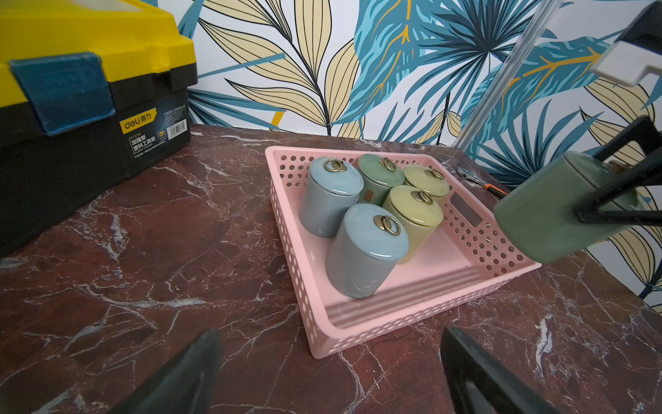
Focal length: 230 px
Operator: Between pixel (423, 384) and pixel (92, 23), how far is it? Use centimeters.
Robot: 47.6 centimeters
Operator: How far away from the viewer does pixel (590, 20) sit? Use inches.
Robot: 22.6 inches
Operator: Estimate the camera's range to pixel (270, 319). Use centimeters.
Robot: 25.1 centimeters
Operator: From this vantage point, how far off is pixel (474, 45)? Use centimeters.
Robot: 64.4 centimeters
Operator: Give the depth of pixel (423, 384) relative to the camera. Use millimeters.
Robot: 249 millimeters
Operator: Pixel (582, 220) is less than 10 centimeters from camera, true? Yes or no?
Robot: No
